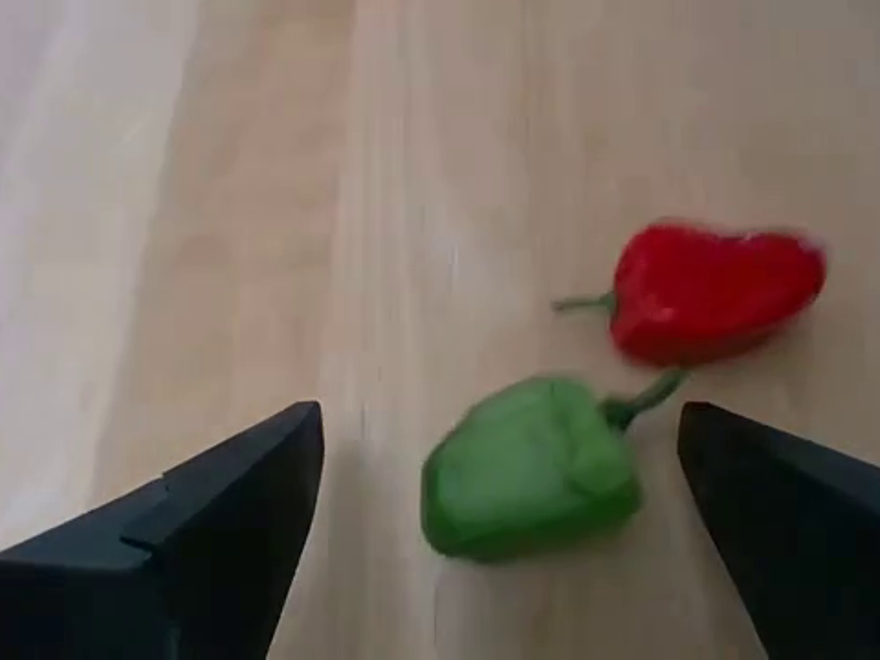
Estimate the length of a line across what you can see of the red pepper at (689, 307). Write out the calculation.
Actual size ~ 2.6 cm
Edge pixels: (689, 220), (689, 363)
Apparent size = 363 - 220 = 143 px
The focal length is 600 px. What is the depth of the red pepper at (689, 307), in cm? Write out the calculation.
Depth = focal length * actual size / apparent size = 600 * 2.6 / 143 = 10.9 cm
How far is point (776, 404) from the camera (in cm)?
11.3
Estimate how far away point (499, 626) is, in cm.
10.4
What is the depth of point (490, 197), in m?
0.139
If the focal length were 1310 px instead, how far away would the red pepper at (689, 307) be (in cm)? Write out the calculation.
Depth = focal length * actual size / apparent size = 1310 * 2.6 / 143 = 23.8 cm
